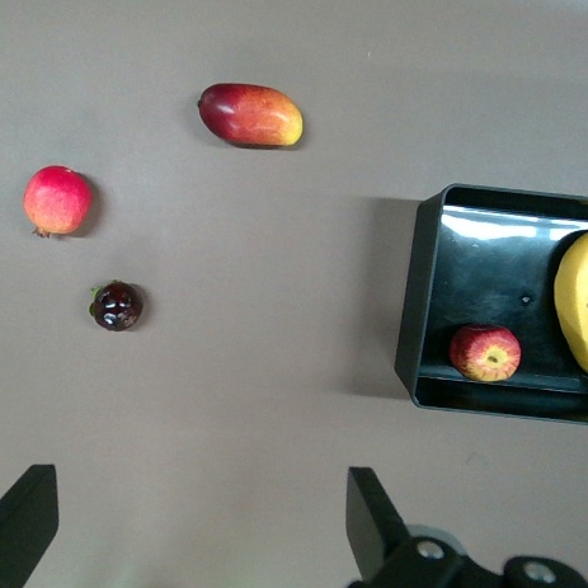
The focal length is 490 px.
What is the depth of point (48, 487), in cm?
14.5
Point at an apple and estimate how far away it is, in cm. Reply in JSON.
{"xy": [484, 351], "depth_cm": 54.2}
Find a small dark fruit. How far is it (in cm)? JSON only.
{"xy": [117, 306], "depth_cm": 59.0}
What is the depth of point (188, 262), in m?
0.627
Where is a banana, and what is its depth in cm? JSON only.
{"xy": [582, 263], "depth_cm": 56.9}
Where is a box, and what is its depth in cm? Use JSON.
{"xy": [489, 247], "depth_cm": 60.8}
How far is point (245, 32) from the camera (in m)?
0.585
